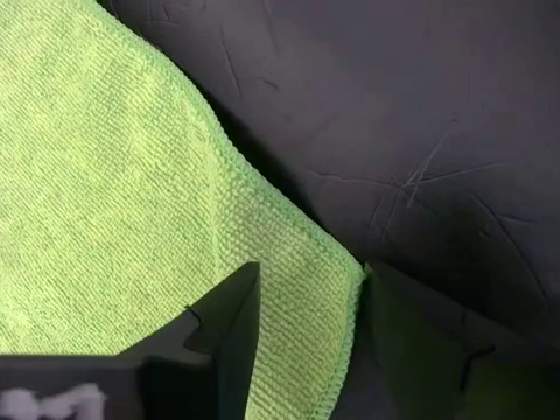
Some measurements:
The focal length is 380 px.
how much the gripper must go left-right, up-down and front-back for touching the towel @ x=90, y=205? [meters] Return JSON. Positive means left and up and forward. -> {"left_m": 0.086, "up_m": 0.004, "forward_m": 0.049}
